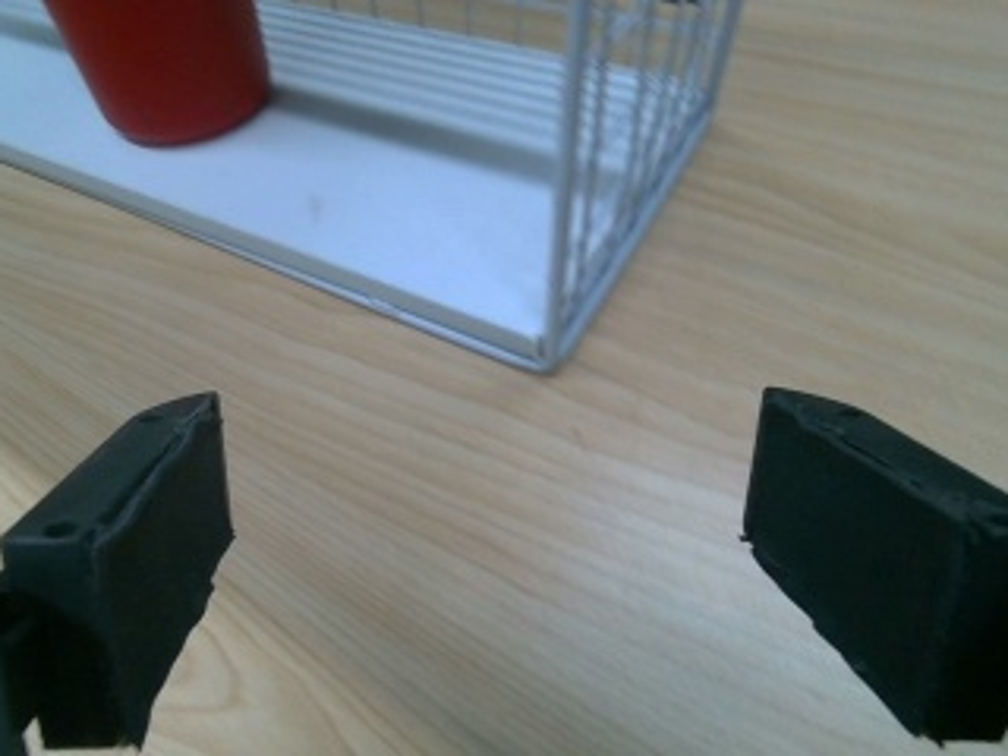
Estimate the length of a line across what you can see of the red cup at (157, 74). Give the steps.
Real span ≈ 7.0 cm
Opposite edges: (83, 74), (269, 74)
Span in the image = 269 − 83 = 186 px
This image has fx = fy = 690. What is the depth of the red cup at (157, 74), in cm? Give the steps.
Distance = focal length × real span / span in the image = 690 × 7.0 / 186 = 26.0 cm
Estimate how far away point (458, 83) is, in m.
0.287
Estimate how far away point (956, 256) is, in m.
0.225
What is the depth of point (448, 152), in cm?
25.7
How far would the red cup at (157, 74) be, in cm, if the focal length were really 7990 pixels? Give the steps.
Distance = focal length × real span / span in the image = 7990 × 7.0 / 186 = 300.7 cm
